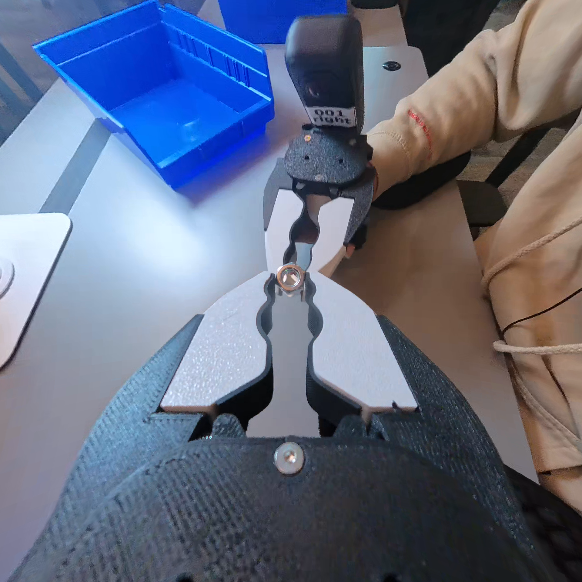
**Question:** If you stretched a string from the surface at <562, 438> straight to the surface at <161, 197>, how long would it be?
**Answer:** 53.5 cm

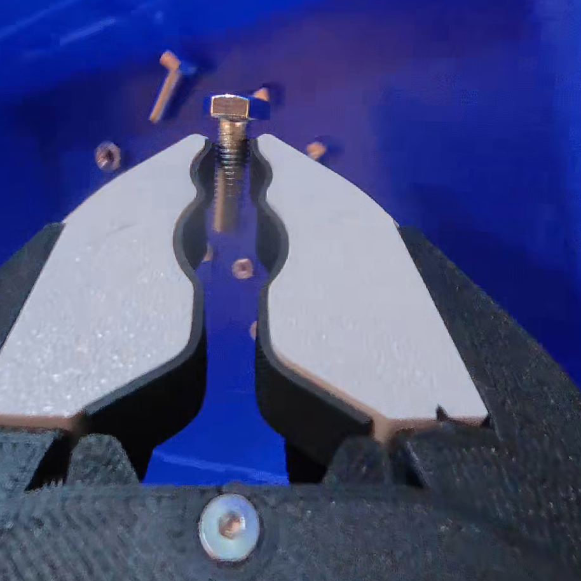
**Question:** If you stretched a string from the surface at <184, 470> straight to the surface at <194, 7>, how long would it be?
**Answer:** 19.7 cm

